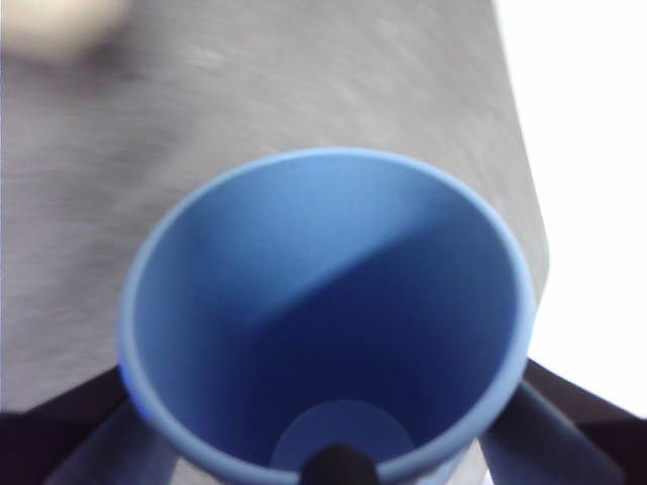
What distance separates the spot at pixel (199, 407) from the camera in meters? A rough figure will do. Approx. 0.10 m
Identify whichever of the spot at pixel (620, 255) and the spot at pixel (411, 358) lies farther from the camera. The spot at pixel (620, 255)
The spot at pixel (298, 347) nearer to the lens than the spot at pixel (602, 95)? Yes
i need the depth for the spot at pixel (59, 367)
In meters, please. A rough figure will do. Approx. 0.21 m
